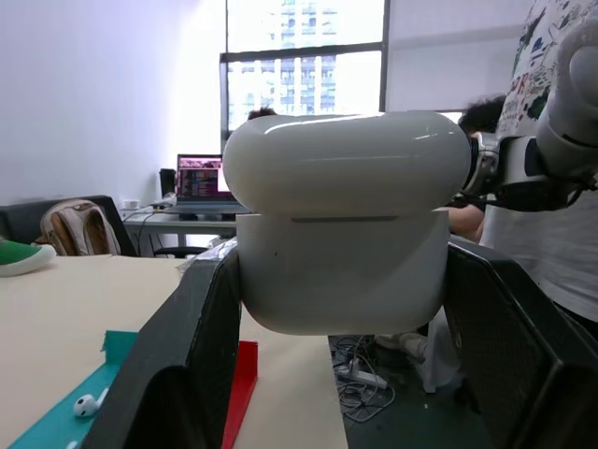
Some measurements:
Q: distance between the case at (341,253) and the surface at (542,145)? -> Around 32.9 cm, point to point.
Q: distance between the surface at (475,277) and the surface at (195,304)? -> Around 5.8 cm, point to point.
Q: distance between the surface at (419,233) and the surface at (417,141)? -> Around 2.2 cm, point to point.
